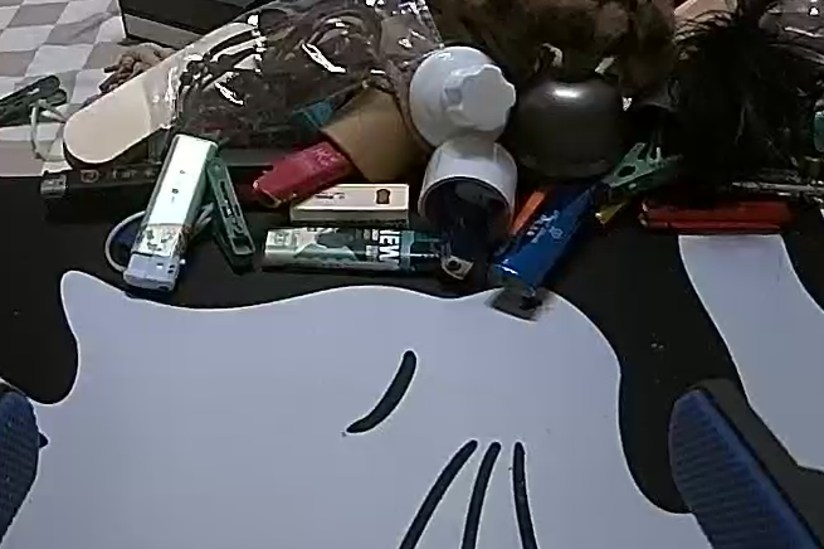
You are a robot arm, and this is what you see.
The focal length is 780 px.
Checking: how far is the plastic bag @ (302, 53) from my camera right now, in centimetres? 38.1
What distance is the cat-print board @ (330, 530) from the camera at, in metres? 0.241
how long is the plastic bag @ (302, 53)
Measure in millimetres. 140
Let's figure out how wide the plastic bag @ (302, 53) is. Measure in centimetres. 6.8
